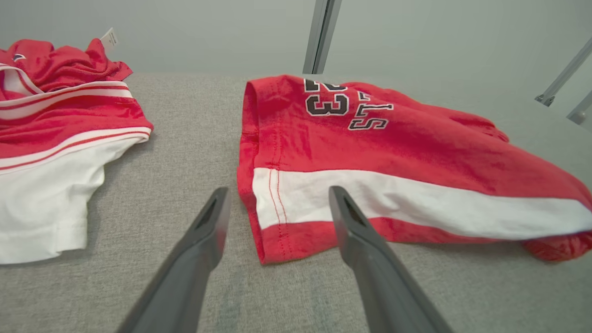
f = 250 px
Q1. Depth of pixel <140, 114> from the viewer? (Unit: cm) Roughly is fine.
A1. About 23 cm.

Q2. Seen from the camera, which is farther off, pixel <79, 81> or pixel <17, 221>?
A2. Pixel <79, 81>.

Q3. Tell me: pixel <552, 146> or pixel <266, 69>, which is nearer the camera?
A3. Pixel <552, 146>.

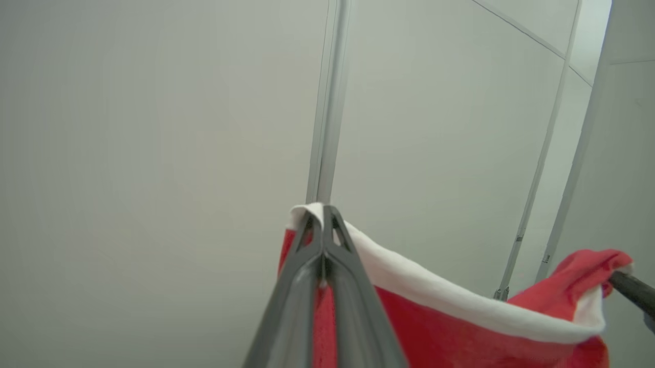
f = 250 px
Q4. Depth of pixel <537, 103> from the viewer? (Unit: cm) Roughly is fine.
A4. About 88 cm.

Q5. Seen from the camera, which is farther off, pixel <56, 252> or pixel <170, 282>?
A5. Pixel <170, 282>.

Q6. Tell me: pixel <78, 33> or pixel <134, 294>, which is nearer the camera?
A6. Pixel <78, 33>.

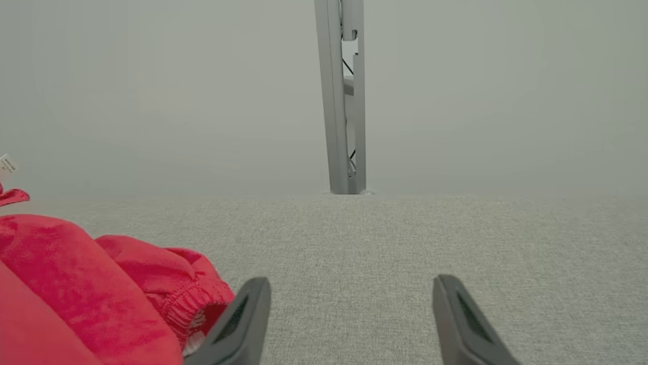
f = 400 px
Q7. Depth of pixel <115, 324> from the viewer? (Unit: cm) Roughly is fine.
A7. About 19 cm.

Q8. Seen from the camera, which is farther off, pixel <533, 147> or pixel <613, 336>?
A8. Pixel <533, 147>.

Q9. Tell me: pixel <289, 74> or pixel <342, 258>, which is nearer the camera?
A9. Pixel <342, 258>.

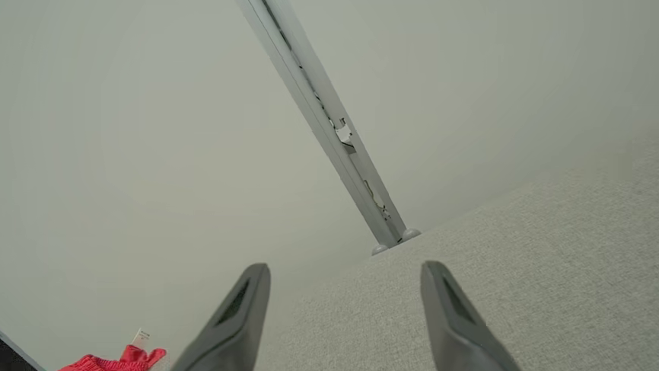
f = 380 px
Q10. Depth of pixel <119, 87> from the viewer? (Unit: cm) Roughly is fine.
A10. About 71 cm.

Q11. Seen from the camera, which is farther off, pixel <587, 163> or pixel <335, 209>?
A11. Pixel <335, 209>.

Q12. Tell me: pixel <170, 209> or pixel <316, 331>, which is nearer the camera?
A12. Pixel <316, 331>.

